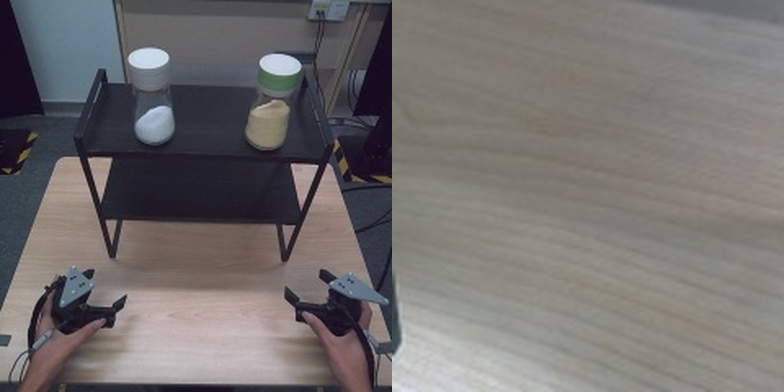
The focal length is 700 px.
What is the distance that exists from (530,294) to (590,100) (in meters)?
0.100

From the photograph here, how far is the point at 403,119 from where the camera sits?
0.282 m

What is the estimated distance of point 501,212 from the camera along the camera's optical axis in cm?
23.0

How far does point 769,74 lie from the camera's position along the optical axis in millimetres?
270

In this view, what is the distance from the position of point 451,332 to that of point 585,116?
105mm

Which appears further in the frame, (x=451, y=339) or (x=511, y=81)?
(x=511, y=81)

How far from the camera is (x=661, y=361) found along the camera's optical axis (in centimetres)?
17.6

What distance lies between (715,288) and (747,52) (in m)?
0.131

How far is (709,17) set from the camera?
31.2 cm

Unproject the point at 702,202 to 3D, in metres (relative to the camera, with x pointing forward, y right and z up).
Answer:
(0.219, 0.037, -0.002)

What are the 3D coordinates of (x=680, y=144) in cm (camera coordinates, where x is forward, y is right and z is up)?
(24.4, 3.3, 1.8)

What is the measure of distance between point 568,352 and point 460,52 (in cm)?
18.1

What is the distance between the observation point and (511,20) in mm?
337

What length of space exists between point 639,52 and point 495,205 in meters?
0.105

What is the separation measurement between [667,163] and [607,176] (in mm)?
21

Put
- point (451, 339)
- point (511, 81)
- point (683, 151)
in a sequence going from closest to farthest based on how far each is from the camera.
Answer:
point (451, 339)
point (683, 151)
point (511, 81)

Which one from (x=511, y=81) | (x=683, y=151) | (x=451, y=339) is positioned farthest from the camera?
(x=511, y=81)

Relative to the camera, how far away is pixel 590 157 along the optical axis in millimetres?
246

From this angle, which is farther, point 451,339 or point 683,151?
point 683,151

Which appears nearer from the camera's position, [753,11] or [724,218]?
[724,218]

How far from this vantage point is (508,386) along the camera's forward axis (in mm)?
178

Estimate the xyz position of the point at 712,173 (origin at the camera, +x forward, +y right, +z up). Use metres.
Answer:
(0.229, 0.042, 0.008)

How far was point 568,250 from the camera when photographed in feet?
0.697
